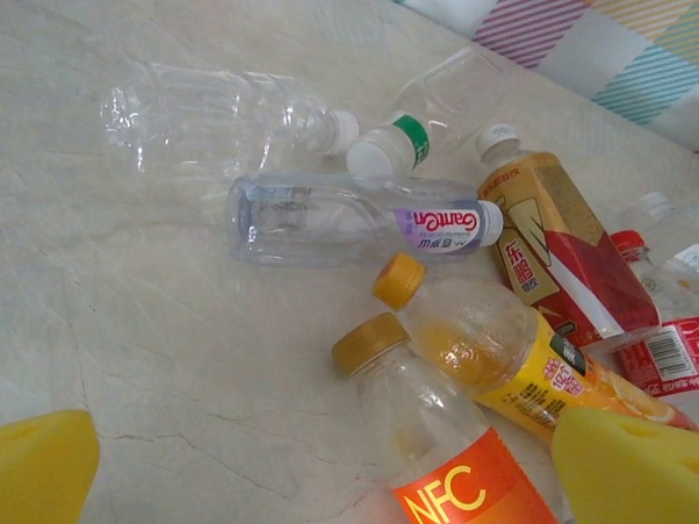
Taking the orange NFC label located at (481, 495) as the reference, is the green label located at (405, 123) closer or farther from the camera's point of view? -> farther
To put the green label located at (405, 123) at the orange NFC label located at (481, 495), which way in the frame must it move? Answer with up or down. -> down
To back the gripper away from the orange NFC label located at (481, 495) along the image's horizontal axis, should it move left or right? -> left
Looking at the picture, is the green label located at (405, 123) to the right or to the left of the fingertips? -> right
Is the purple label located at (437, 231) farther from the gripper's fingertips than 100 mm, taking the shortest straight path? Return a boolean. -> True
